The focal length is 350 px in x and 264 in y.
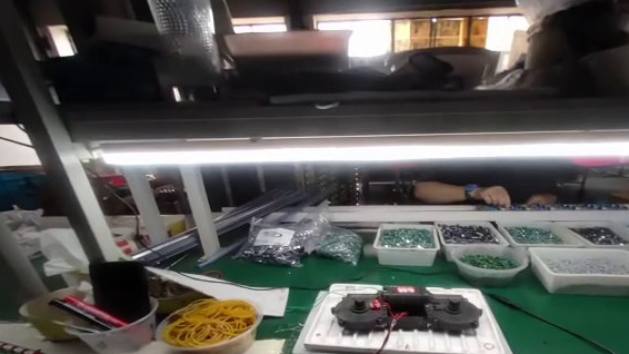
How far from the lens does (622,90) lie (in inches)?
16.52

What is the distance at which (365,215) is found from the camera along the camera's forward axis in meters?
1.125

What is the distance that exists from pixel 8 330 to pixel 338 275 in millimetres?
582

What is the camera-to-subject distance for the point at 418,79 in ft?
1.546

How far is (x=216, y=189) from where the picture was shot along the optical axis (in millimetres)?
1571

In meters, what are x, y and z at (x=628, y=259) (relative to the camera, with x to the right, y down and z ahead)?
(0.611, 0.207, 0.590)

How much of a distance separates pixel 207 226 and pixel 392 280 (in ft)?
1.586

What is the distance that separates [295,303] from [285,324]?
7.6cm

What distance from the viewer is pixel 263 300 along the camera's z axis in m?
0.621

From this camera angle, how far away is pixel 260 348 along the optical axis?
0.475 metres

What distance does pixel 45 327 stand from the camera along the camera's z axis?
0.532m

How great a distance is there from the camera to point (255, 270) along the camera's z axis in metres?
0.777

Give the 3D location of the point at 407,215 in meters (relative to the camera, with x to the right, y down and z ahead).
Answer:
(0.296, 0.158, 1.084)

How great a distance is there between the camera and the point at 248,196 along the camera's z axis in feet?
4.993

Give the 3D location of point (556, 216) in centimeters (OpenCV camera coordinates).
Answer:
(66.0, 13.7, 88.0)
